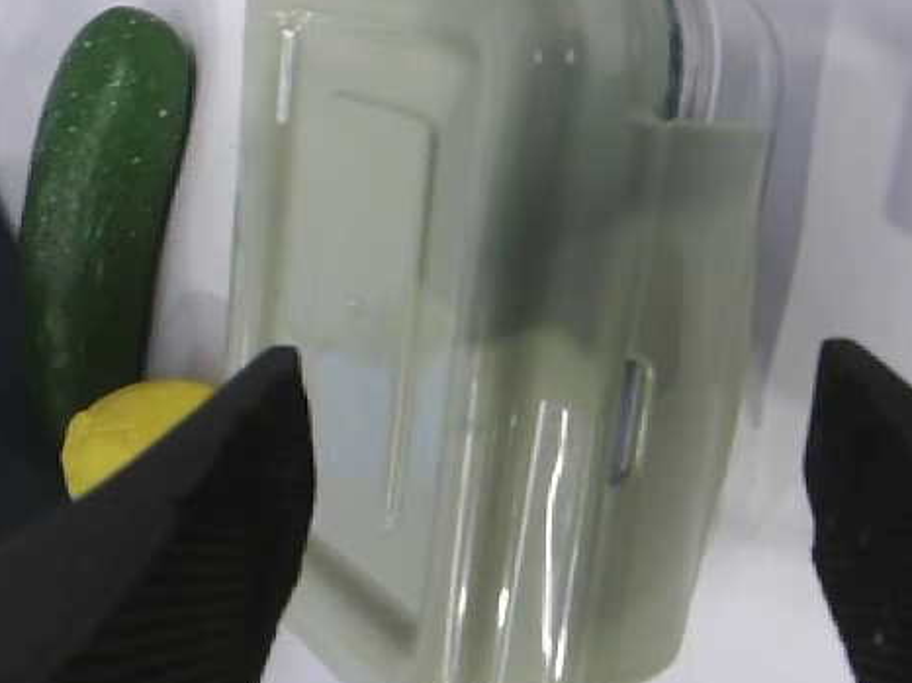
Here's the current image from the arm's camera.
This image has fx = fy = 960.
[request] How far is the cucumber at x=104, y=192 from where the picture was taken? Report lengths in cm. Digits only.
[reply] 30.6
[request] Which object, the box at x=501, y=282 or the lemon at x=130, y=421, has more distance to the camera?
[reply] lemon
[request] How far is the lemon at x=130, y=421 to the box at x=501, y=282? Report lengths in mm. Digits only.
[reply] 196
